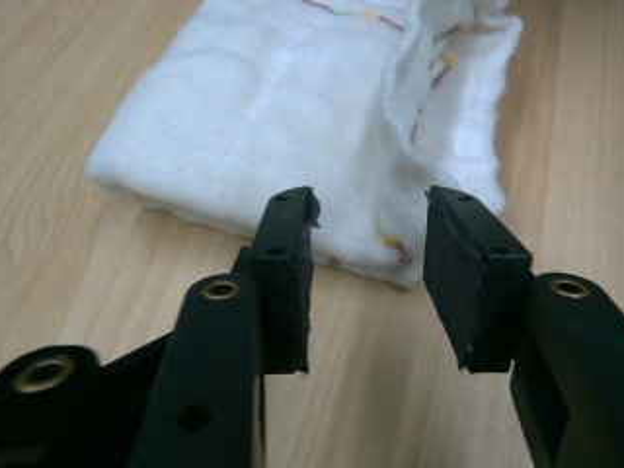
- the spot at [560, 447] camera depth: 6.1 cm
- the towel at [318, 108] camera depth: 15.2 cm
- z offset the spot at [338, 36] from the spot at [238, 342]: 11.1 cm
